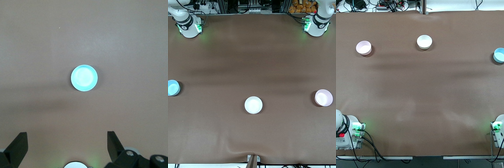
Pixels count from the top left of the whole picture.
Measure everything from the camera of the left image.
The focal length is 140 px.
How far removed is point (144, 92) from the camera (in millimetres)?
674

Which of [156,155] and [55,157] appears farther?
[55,157]

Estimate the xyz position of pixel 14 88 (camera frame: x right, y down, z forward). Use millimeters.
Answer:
(-342, 23, 646)

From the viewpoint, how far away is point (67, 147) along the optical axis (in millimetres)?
717

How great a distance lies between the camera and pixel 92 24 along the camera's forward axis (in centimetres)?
60.6

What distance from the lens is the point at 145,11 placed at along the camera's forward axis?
1.982 ft

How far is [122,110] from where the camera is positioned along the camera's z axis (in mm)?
688

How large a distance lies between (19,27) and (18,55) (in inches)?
4.87

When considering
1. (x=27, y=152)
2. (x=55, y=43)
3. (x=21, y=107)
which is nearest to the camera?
(x=55, y=43)

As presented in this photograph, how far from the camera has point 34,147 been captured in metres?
0.710

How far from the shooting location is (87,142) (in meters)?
0.715

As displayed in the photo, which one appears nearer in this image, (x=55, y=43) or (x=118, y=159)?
(x=118, y=159)

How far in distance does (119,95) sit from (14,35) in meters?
0.571

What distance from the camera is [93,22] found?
1.981ft

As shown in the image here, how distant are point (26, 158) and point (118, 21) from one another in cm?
84.3

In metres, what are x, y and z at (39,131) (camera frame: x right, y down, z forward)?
(-0.233, 0.246, 0.693)

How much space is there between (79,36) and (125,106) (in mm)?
405
